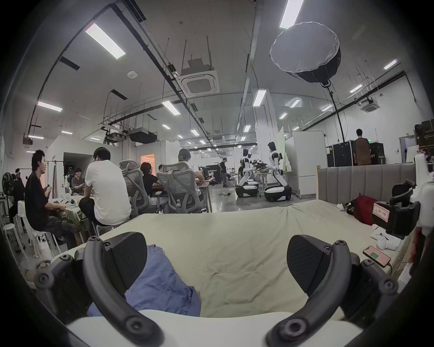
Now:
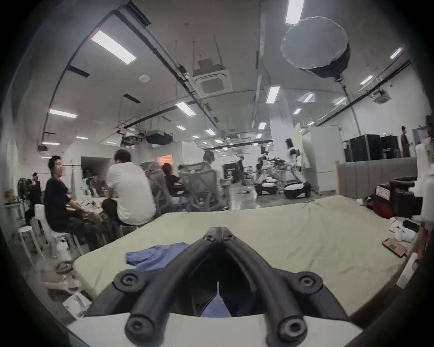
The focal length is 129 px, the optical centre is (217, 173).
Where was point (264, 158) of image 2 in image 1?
[247, 160]
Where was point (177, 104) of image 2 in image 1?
[163, 102]
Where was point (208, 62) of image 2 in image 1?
[198, 62]
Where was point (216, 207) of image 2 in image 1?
[193, 209]
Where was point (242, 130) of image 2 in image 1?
[227, 132]
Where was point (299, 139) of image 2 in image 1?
[282, 143]
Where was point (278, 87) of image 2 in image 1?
[265, 91]
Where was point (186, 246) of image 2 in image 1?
[158, 249]
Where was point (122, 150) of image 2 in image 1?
[102, 148]
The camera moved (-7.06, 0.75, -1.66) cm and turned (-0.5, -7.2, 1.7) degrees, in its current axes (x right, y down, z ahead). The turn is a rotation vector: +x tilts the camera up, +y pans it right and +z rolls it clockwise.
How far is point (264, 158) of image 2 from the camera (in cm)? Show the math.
In image 1: (247, 160)
Lens distortion: small
With the camera's turn undone = (247, 160) rotated by (0.5, 7.2, -1.7) degrees = (264, 157)
Parallax in y = 157 - 158 = -1 px, too small to triangulate
Depth by eye ≈ 383.7 cm
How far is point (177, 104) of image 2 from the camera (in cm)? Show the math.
In image 1: (163, 102)
Lens distortion: too large to triangulate
Depth by eye ≈ 390.6 cm
